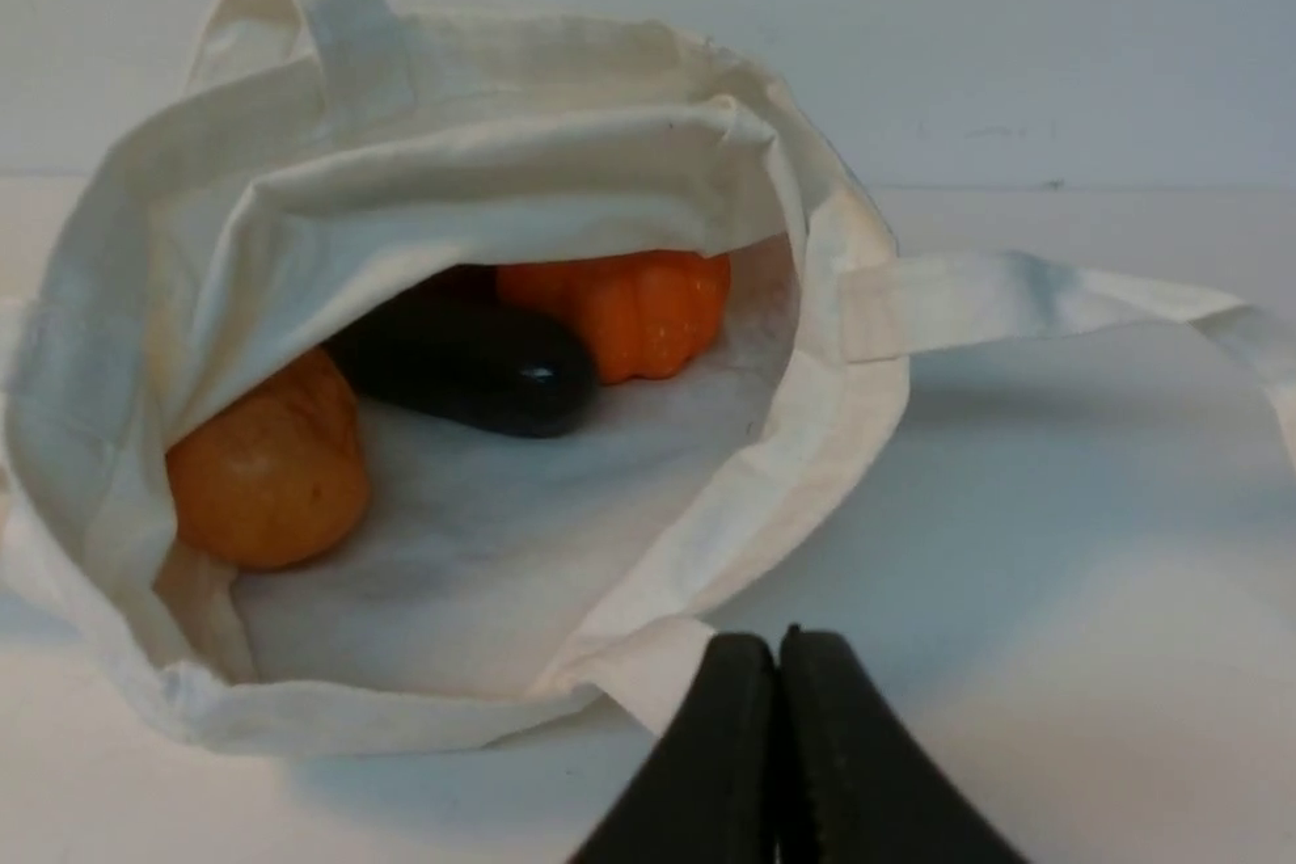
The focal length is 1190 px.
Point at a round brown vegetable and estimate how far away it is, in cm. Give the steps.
Pixel: (266, 470)
Endpoints: (183, 544), (358, 423)
Size in the image = √((358 - 183)² + (544 - 423)²) = 213 px
Real size ≈ 5.7 cm
Depth = focal length · real size / size in the image = 1190 · 5.7 / 213 = 31.8 cm
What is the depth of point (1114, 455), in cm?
40.4
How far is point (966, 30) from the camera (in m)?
0.530
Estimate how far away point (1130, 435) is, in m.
0.415
